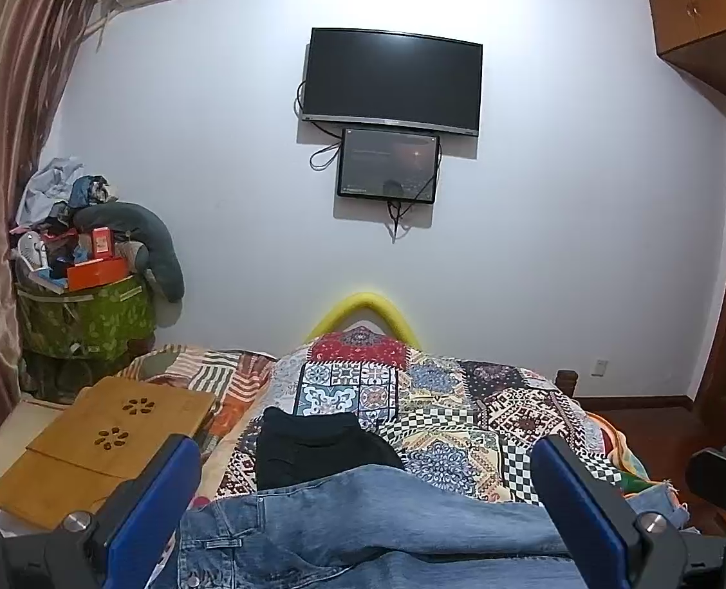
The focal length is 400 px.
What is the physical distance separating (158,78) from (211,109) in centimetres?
35.8

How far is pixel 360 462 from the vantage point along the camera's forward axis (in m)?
0.584

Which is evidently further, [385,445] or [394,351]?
[394,351]

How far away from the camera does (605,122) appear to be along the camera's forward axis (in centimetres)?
152.8

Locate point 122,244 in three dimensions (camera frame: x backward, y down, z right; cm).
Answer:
(-144.1, -23.1, -101.1)

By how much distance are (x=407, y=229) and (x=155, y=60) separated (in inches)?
58.06

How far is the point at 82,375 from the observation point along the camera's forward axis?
138.5 centimetres

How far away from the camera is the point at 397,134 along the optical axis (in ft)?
4.949

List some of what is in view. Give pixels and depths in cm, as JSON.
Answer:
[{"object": "patchwork bed cover", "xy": [461, 418], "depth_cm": 74.7}]

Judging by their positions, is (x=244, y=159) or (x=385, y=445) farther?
(x=244, y=159)

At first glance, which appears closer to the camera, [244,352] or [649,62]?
[244,352]

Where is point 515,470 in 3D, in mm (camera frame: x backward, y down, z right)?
(-592, 297, 263)

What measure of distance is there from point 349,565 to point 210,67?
187.7 cm

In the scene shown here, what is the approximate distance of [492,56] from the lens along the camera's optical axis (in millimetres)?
1478

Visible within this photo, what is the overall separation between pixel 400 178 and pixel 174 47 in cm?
126.7

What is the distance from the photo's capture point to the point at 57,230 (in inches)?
55.29

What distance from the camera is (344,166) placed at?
1.543 m

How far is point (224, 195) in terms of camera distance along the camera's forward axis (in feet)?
5.331
